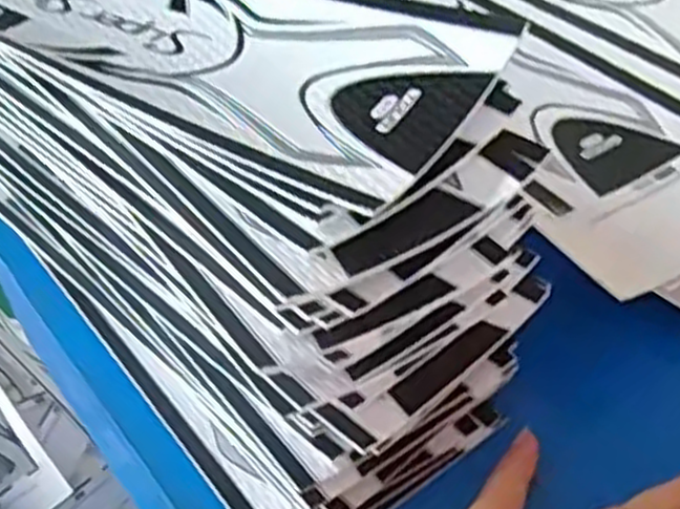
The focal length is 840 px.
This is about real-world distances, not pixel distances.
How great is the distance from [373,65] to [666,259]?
13.2 cm

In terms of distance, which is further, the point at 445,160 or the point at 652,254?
the point at 652,254

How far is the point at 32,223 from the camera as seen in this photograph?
1.265 feet

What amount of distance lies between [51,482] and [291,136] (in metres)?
0.462

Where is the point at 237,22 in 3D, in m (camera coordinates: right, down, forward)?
(-0.040, -0.090, 0.334)

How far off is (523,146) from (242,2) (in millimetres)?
134

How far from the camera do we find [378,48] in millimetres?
301

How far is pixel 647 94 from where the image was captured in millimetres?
396

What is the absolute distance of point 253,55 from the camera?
32.0cm

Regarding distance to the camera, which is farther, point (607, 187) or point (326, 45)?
point (607, 187)

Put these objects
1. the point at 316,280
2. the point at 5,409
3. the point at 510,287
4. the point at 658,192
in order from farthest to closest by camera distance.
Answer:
1. the point at 5,409
2. the point at 658,192
3. the point at 510,287
4. the point at 316,280

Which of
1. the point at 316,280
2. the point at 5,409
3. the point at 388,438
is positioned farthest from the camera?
the point at 5,409

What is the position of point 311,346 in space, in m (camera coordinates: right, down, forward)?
(-0.009, 0.027, 0.245)

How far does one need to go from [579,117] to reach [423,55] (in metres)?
0.124

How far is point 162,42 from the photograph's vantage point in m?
0.329

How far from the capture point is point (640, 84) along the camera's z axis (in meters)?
0.400

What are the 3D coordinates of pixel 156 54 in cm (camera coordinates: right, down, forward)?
(-7.0, -7.6, 32.3)

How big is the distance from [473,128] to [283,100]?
0.067 metres

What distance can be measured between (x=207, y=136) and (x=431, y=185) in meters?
0.077

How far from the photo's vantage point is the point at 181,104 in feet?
0.967

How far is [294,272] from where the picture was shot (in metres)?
0.236

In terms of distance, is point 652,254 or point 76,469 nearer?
point 652,254

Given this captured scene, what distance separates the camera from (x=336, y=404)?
0.266 meters
